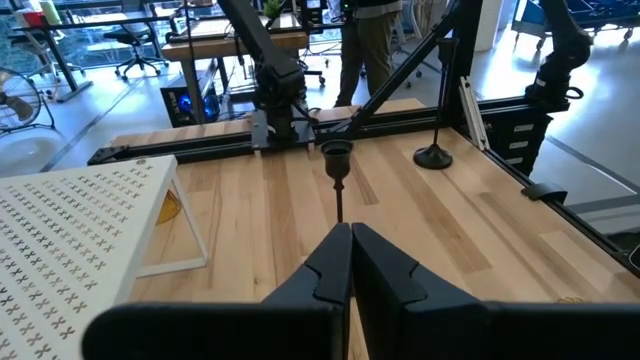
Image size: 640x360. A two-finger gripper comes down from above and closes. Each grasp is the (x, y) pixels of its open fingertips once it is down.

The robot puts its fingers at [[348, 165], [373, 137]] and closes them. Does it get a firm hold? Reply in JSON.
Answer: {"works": false, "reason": "finger_hits_object"}

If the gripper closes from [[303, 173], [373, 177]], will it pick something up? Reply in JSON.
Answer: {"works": true}

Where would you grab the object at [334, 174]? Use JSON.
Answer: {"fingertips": [[312, 175], [364, 173]]}

